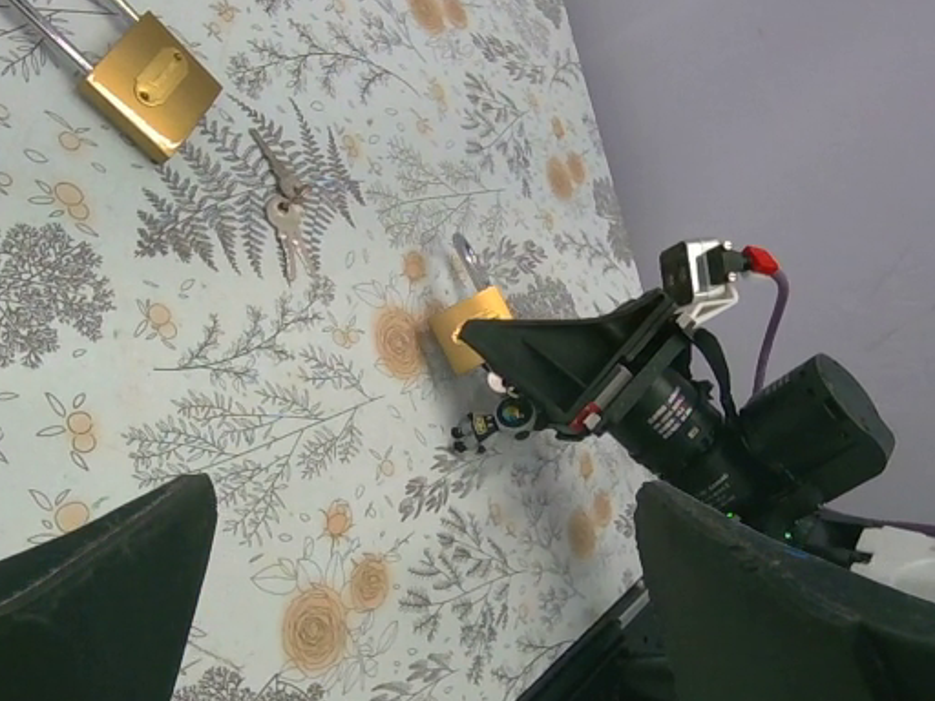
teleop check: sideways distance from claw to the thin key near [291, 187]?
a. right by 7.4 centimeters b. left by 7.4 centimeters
b
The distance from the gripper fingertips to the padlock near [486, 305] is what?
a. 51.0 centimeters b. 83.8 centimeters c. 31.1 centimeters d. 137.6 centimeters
c
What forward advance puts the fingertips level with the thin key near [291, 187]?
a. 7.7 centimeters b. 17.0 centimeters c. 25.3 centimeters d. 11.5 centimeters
c
